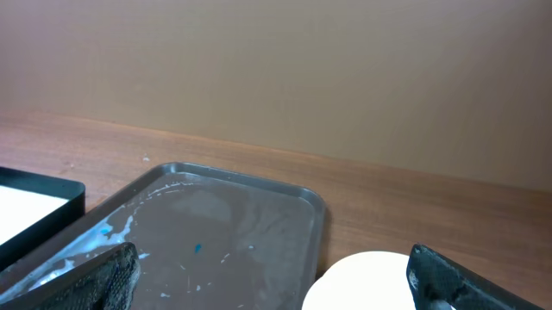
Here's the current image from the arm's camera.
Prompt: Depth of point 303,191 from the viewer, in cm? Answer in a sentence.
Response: In camera coordinates, point 303,191 has a depth of 45.4cm.

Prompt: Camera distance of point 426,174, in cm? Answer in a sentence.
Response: In camera coordinates, point 426,174 has a depth of 57.5cm.

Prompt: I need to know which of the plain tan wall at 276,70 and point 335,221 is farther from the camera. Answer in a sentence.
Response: From the camera's viewpoint, the farther of the plain tan wall at 276,70 and point 335,221 is the plain tan wall at 276,70.

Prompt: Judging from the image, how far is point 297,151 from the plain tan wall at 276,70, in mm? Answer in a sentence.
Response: Point 297,151 and the plain tan wall at 276,70 sit about 180mm from each other.

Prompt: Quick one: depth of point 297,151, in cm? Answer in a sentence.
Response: The z-distance from the camera to point 297,151 is 62.4cm.

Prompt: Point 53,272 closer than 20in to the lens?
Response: yes

